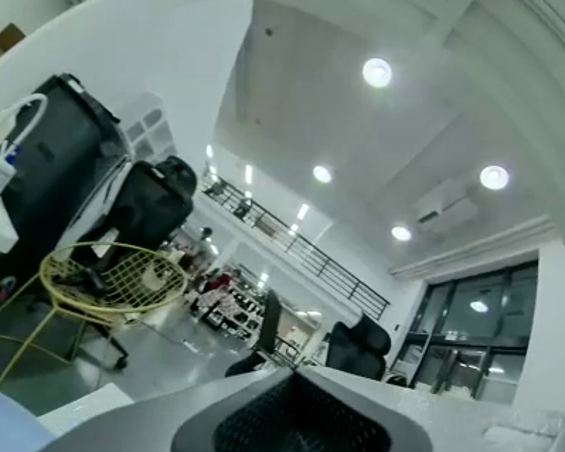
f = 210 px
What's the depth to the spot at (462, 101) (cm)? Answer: 320.2 cm.
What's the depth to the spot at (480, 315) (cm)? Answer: 328.6 cm.
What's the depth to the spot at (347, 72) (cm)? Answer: 432.7 cm.
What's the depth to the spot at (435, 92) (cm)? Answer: 346.1 cm.
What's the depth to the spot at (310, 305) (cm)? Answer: 596.9 cm.
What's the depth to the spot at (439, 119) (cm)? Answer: 375.9 cm.
